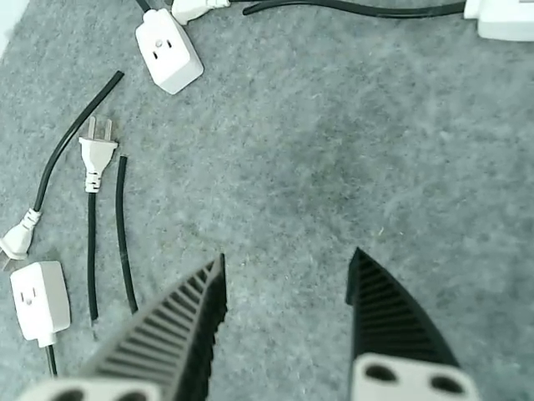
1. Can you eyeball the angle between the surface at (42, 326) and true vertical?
Approx. 74 deg
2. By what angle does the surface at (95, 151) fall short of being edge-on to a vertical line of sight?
Approx. 13 deg
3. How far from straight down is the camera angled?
Approx. 24 deg
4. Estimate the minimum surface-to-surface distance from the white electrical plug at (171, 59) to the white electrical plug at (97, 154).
Approx. 1.8 inches
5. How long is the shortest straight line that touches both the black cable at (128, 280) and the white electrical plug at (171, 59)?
Approx. 2.2 inches
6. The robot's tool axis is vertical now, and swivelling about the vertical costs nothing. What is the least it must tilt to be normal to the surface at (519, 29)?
Approx. 84 deg
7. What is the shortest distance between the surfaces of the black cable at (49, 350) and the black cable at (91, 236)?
Approx. 1.4 inches
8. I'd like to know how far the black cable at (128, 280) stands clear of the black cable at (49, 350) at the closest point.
Approx. 2.8 inches
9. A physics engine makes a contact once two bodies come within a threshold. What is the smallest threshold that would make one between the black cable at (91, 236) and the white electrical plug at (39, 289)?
Approx. 0.7 inches
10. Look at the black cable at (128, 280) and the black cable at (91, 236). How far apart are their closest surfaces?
Approx. 0.8 inches
